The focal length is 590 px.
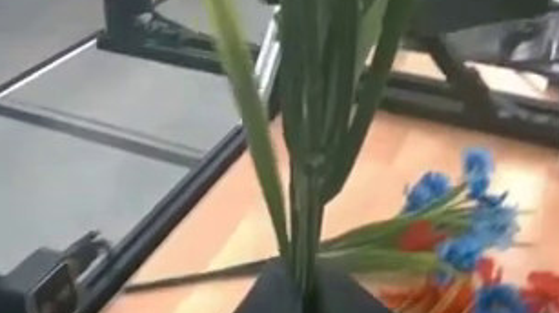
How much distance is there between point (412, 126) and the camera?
65.0 cm

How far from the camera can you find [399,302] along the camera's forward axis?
1.352 ft

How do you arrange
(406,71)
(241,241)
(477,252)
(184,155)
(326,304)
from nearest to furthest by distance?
(326,304)
(477,252)
(241,241)
(406,71)
(184,155)

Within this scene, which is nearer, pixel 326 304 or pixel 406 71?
pixel 326 304

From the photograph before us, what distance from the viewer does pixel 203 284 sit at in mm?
435

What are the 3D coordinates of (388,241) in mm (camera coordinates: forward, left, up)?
(451, -82, -64)

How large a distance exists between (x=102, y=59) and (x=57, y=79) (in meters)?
0.261

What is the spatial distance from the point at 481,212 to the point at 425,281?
7.1 centimetres

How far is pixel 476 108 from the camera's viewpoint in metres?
0.645

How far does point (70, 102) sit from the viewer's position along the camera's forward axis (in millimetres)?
2357

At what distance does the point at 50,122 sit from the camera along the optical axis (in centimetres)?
220.8

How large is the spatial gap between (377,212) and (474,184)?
8.4 cm

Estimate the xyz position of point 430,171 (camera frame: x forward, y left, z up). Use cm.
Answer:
(57.8, -14.4, -1.6)

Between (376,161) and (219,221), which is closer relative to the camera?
(219,221)

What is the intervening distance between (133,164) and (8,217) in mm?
445

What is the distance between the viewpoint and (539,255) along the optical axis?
483mm

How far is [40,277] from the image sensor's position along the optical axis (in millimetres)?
354

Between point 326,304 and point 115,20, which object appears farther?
point 115,20

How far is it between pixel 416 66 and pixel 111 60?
2195mm

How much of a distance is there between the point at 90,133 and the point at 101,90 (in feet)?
1.223

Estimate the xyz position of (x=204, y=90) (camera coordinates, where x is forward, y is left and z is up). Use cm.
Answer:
(251.4, 32.1, 28.0)

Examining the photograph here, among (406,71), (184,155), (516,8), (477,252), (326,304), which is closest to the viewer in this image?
(326,304)

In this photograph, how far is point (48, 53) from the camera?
108.00 inches
